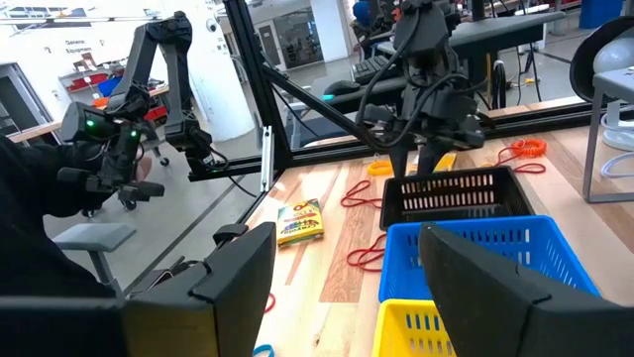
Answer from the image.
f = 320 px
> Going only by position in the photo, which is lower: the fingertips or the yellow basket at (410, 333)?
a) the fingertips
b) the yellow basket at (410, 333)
b) the yellow basket at (410, 333)
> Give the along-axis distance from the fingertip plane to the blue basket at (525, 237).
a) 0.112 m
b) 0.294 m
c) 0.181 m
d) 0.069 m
c) 0.181 m
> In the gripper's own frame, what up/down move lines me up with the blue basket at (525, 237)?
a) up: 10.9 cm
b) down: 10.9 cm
b) down: 10.9 cm
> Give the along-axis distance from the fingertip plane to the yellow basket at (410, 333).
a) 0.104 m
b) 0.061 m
a) 0.104 m
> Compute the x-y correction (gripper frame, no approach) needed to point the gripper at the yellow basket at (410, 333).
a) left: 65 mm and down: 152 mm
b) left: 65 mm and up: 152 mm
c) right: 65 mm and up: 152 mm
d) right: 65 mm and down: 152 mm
d) right: 65 mm and down: 152 mm
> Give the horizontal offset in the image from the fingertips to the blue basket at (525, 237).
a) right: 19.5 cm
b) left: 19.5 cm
a) right: 19.5 cm
